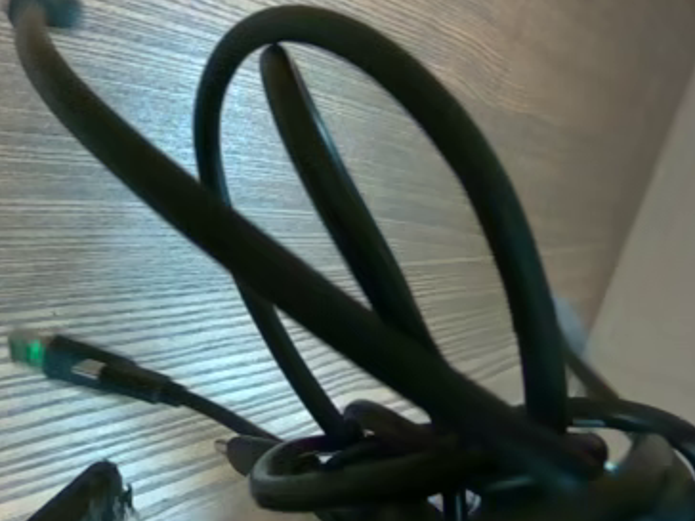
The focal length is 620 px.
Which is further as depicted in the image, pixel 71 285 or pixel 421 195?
pixel 421 195

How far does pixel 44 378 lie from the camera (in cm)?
25.1

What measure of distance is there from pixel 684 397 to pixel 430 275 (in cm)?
52.2

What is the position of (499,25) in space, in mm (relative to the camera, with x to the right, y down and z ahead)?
(99, -156, 435)

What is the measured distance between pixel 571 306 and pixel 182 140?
0.623 meters

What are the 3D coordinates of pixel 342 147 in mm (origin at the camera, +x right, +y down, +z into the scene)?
(-4, -63, 355)

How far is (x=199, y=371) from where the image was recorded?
325 mm

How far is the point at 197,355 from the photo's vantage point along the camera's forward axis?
0.320 meters

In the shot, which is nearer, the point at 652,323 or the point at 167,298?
the point at 167,298

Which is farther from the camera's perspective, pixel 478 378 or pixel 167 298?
pixel 478 378

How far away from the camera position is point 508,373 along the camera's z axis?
69.8cm

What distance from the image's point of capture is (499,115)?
1.574 ft

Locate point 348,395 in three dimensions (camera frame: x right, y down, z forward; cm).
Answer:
(-0.1, 9.9, 45.3)

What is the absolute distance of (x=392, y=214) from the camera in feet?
1.369

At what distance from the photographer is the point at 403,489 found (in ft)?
0.303

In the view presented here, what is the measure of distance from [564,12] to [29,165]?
426 millimetres

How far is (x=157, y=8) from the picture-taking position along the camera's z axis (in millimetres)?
237

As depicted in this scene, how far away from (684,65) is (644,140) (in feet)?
0.316

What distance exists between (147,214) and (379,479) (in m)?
0.203

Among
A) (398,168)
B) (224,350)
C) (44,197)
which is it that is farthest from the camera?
(398,168)

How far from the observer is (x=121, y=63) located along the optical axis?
23.2cm

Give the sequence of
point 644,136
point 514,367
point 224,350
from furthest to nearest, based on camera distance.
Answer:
point 644,136
point 514,367
point 224,350

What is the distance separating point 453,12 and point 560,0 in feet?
0.465
